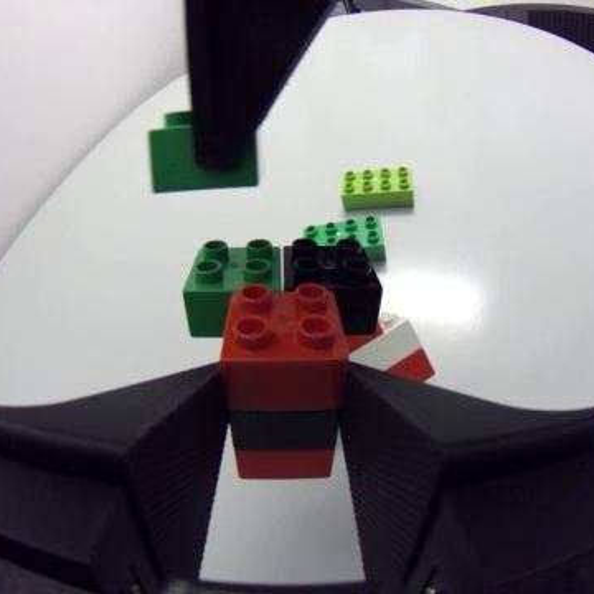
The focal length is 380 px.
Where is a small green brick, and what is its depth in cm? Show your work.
Pixel: (377, 188)
Endpoints: (341, 190), (412, 186)
Size in pixels = sqrt((412 - 341)^2 + (190 - 186)^2) = 71 px
Real size ≈ 6.1 cm
Depth = focal length * real size / size in pixels = 380 * 6.1 / 71 = 32.6 cm
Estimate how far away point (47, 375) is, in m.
0.320
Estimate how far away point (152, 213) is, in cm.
42.5
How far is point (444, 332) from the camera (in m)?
0.234
